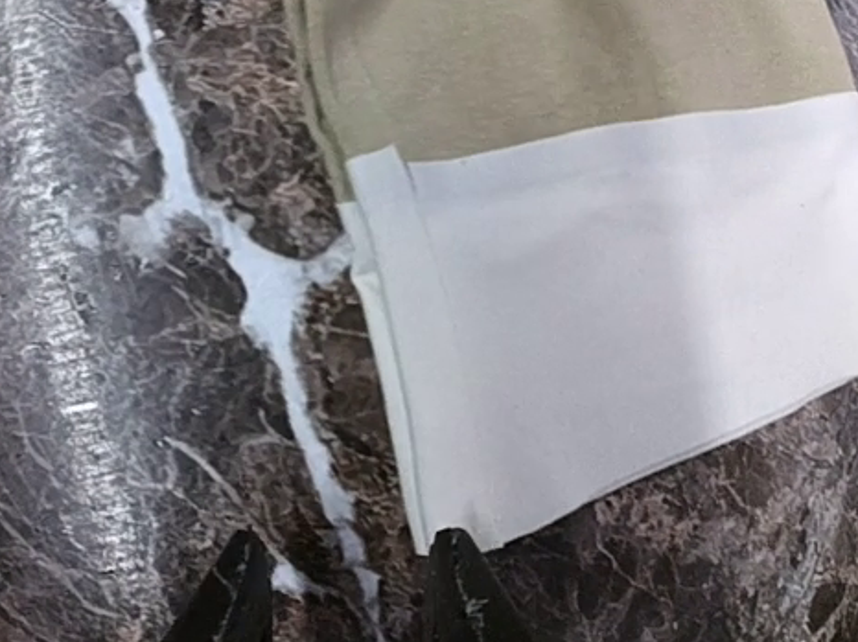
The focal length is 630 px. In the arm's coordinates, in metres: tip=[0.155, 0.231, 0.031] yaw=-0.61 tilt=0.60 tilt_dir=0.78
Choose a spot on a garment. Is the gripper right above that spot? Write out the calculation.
Garment: pixel (586, 107)
Going straight down, the gripper lands at: (334, 549)
Offset right in the picture: about 0.052 m
Offset up in the picture: about 0.089 m
Picture right, in the arm's axes = (cos(yaw), sin(yaw)) = (cos(-0.61), sin(-0.61)) = (0.820, -0.573)
Picture up, in the arm's axes = (-sin(yaw), cos(yaw)) = (0.573, 0.820)
Move = offset right * picture right + offset up * picture up = 0.052 * (0.820, -0.573) + 0.089 * (0.573, 0.820) = (0.094, 0.043) m
New position = tip + move = (0.155, 0.231) + (0.094, 0.043) = (0.249, 0.274) m
Distance to move = sqrt(0.094^2 + 0.043^2) = 0.103 m
Lined up (within 0.02 m)? 0.103 >= 0.02, so no
